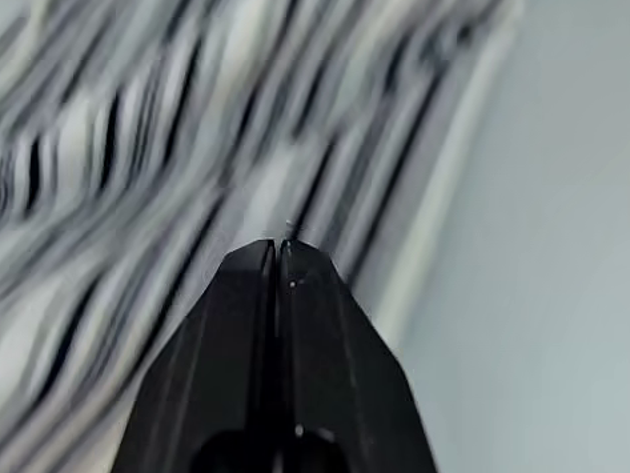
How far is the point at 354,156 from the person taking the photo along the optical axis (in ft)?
0.37

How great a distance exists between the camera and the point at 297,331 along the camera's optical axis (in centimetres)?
6.2

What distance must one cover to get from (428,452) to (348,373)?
0.01 meters

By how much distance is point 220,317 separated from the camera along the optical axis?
64 mm

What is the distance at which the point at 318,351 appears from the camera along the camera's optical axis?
0.06 metres

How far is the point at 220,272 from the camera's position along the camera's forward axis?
0.07 metres

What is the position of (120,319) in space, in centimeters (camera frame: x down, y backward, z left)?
(2.3, -10.8, 5.3)

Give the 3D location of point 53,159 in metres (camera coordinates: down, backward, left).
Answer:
(-0.028, -0.140, 0.095)

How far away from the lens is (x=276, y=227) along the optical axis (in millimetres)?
111

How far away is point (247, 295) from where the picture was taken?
0.07 meters

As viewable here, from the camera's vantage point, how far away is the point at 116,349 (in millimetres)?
104

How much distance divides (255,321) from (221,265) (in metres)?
0.02

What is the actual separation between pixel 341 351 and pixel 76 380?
8.2 cm

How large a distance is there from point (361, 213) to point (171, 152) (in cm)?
6.9

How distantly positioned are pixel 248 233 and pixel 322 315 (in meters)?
0.05

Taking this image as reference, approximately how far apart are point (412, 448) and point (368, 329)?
0.02 metres

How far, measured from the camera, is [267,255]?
83mm

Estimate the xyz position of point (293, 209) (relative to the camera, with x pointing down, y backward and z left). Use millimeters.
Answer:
(-7, -112, 6)
